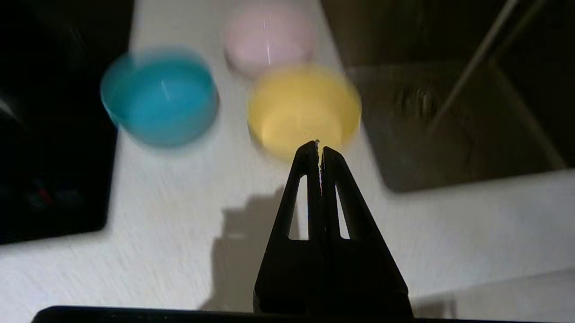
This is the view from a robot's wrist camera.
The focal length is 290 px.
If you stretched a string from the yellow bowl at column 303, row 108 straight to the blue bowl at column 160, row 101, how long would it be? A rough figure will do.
about 7in
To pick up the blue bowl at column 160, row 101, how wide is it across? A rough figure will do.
about 5in
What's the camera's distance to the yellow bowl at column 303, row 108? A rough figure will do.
about 15in
